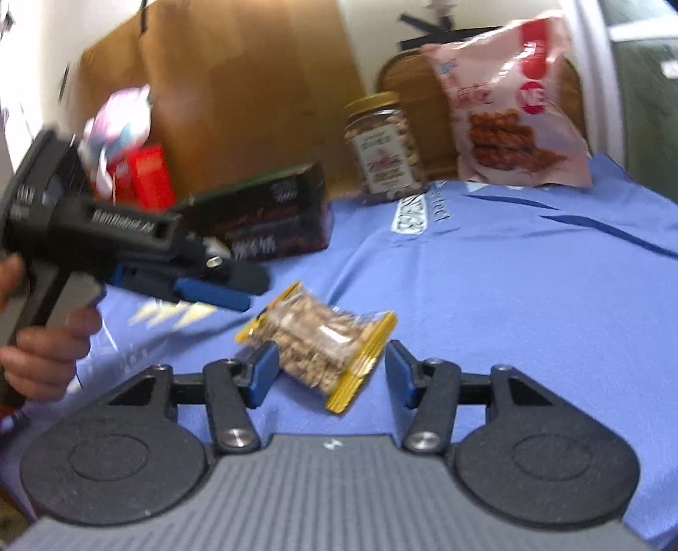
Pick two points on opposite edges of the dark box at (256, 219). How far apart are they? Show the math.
Actual span ≈ 8.5 cm
Edge pixels: (246, 182), (267, 260)
Span in pixels = sqrt((267 - 246)^2 + (260 - 182)^2) = 81 px
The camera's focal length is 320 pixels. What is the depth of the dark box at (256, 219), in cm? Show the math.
Distance = focal length * actual span / span in pixels = 320 * 8.5 / 81 = 33.6 cm
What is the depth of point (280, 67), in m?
0.453
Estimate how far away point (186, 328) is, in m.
0.252
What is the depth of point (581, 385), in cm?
11.1
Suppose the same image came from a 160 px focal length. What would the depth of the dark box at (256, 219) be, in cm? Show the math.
Distance = focal length * actual span / span in pixels = 160 * 8.5 / 81 = 16.8 cm
